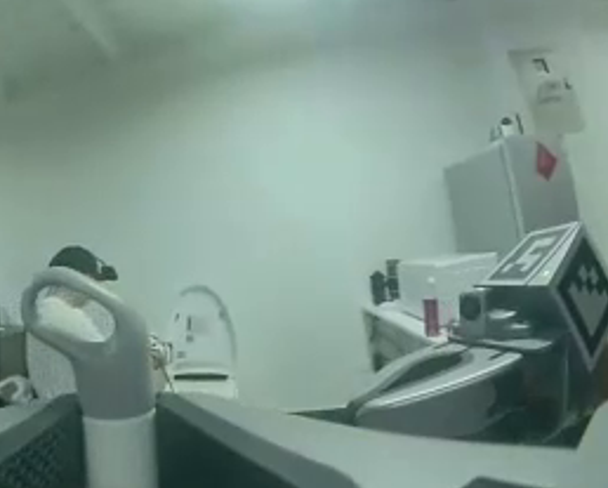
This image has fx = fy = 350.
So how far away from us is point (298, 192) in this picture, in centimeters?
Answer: Roughly 239.1 cm from the viewpoint.
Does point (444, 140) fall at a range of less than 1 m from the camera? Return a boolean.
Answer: False
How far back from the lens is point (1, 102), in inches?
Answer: Around 82.9 in.
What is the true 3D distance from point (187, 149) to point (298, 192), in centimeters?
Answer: Straight line: 79.5 cm.
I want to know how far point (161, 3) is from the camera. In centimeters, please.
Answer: Depth: 202.2 cm.
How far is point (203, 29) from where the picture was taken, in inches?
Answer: Roughly 93.3 in from the viewpoint.
